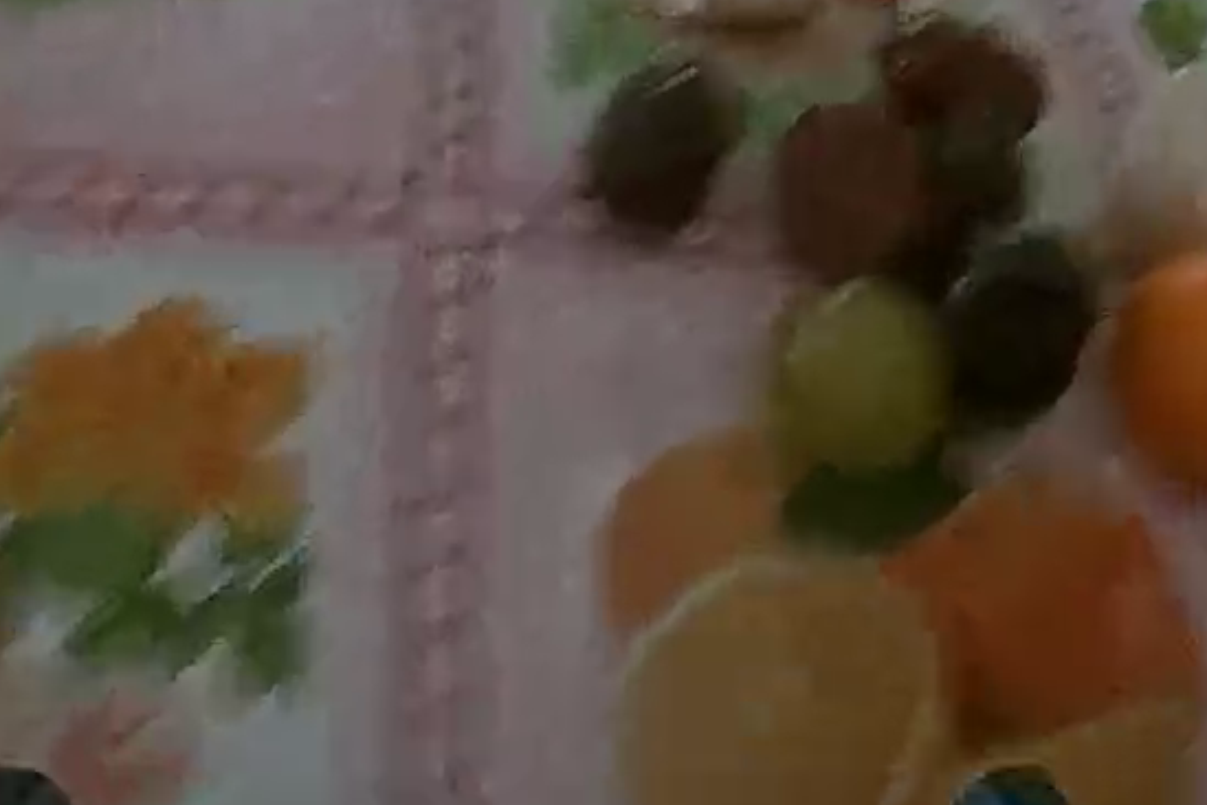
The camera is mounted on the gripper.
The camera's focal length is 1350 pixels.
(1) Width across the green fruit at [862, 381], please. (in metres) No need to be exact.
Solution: 0.02 meters
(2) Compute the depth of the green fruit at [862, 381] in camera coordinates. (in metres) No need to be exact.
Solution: 0.17 meters
